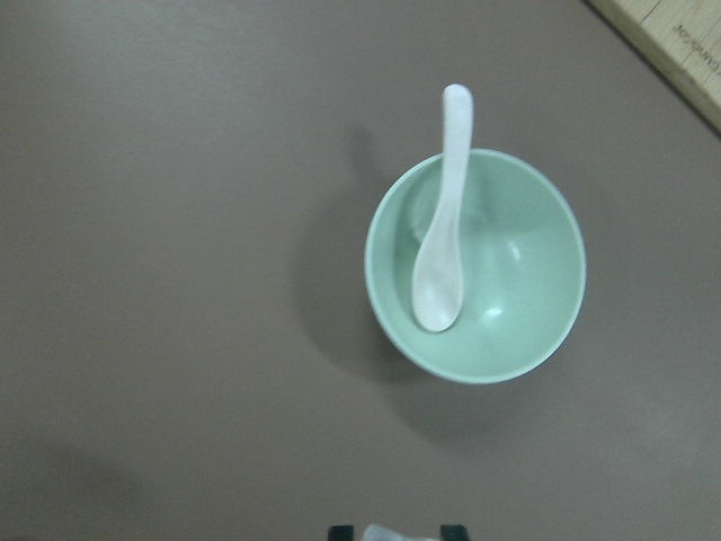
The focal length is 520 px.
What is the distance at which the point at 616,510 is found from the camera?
13.93 inches

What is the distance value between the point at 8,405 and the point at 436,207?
0.282 metres

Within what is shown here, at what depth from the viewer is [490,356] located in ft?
1.038

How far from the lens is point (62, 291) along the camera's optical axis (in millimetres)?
314

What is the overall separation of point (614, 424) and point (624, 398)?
20 mm

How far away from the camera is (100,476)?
0.303 m

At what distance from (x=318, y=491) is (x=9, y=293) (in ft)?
0.719

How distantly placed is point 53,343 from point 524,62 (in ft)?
1.225

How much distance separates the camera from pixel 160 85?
343 mm

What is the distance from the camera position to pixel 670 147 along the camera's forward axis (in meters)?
0.404

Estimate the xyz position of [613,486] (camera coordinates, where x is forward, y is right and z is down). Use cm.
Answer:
(35.6, 17.2, 14.5)

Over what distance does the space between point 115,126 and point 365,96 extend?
0.166 metres

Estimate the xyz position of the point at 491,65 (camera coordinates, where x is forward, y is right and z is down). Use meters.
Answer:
(0.388, 0.097, -0.154)

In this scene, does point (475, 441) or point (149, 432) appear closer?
point (149, 432)

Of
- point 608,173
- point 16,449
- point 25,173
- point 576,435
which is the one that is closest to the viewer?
point 16,449

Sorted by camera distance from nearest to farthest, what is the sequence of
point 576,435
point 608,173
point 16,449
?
point 16,449 < point 576,435 < point 608,173

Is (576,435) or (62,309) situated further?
(576,435)

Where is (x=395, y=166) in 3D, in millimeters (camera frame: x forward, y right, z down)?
(363, 24, -74)

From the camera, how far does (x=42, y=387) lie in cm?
30.4

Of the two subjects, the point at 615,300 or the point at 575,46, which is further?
the point at 575,46

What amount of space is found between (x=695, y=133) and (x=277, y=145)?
0.325m

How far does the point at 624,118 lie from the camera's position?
0.401 m

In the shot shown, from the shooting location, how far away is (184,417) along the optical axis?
12.42 inches
